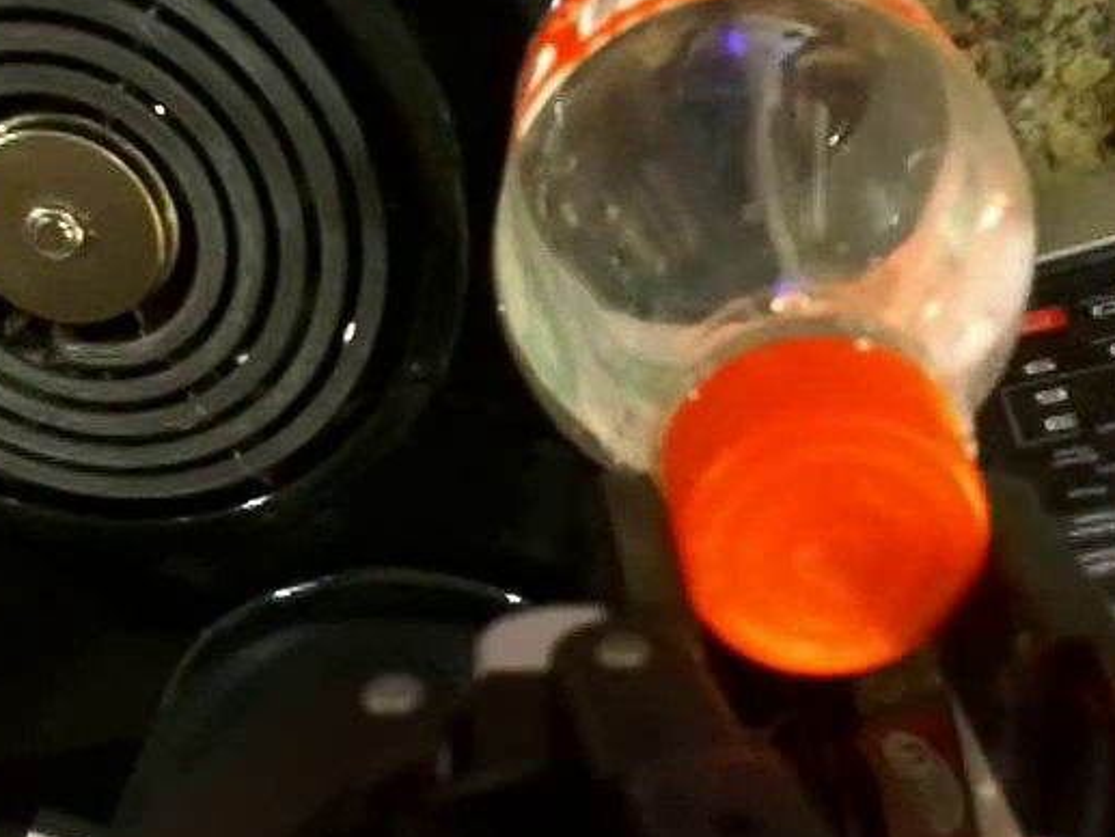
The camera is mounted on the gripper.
Of the bottle at (x=766, y=180) and the red cap at (x=814, y=467), the more distant from the viewpoint is the bottle.
Straight-line distance, the bottle at (x=766, y=180) to the red cap at (x=814, y=467): 0.04m.
For the red cap at (x=814, y=467), the width is 0.03m.
